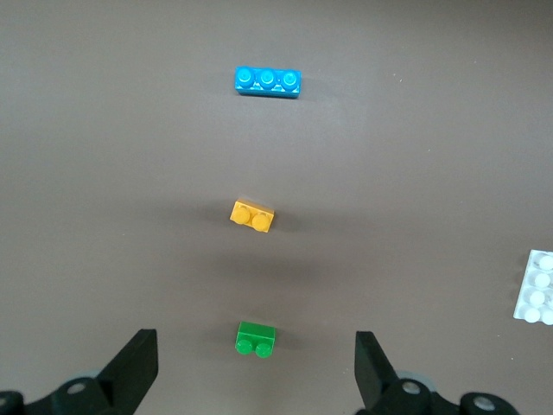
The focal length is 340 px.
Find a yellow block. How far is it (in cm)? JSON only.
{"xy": [252, 215], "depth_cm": 51.9}
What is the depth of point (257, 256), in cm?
57.0
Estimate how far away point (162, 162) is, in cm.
54.2
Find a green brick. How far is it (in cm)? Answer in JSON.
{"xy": [256, 338], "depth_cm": 55.7}
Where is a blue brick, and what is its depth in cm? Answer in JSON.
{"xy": [268, 81], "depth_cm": 47.5}
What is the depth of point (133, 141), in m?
0.536
